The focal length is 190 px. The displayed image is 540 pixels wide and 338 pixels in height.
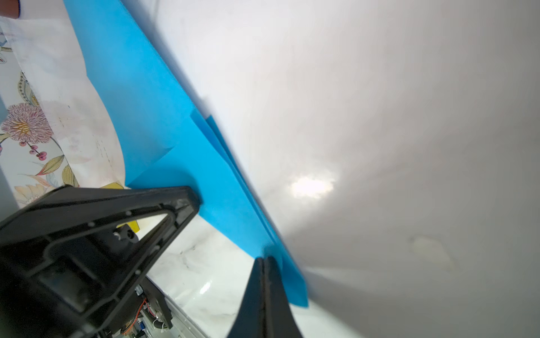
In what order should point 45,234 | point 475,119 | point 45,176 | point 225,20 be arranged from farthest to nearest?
point 45,176, point 45,234, point 225,20, point 475,119

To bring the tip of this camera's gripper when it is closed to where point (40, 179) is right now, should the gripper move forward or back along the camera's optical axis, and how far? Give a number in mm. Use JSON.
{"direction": "forward", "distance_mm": 380}

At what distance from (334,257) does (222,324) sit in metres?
0.16

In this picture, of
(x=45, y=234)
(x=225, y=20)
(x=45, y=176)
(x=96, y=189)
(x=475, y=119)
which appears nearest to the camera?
(x=475, y=119)

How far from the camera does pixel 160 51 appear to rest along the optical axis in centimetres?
8.7

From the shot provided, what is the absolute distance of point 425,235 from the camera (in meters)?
0.05

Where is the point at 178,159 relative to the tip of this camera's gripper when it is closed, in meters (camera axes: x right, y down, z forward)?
(-0.048, -0.051, 0.015)

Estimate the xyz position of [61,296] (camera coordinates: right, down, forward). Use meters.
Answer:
(-0.097, 0.061, 0.090)

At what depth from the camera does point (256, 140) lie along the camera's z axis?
73 mm

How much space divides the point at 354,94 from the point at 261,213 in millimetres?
59

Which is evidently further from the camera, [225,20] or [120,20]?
[120,20]

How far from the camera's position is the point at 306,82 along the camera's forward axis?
0.176ft

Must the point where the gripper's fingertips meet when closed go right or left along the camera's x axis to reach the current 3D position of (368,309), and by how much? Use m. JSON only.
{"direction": "right", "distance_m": 0.040}

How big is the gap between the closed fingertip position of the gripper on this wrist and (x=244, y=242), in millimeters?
15

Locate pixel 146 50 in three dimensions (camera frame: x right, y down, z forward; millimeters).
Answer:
(-56, -49, 89)

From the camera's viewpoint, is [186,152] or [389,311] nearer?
[389,311]

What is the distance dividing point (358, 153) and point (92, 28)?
159mm

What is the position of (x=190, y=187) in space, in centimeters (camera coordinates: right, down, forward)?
(-4.4, 1.6, 11.4)

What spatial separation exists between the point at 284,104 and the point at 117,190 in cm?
10.9

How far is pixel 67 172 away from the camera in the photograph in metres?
0.51

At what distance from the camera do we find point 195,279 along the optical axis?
176 millimetres

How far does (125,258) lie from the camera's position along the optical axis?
0.390 feet

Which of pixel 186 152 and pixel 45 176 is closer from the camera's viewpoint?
pixel 186 152

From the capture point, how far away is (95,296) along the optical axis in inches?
3.95

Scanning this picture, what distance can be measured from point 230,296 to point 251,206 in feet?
0.31

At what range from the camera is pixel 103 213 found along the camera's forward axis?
0.09m
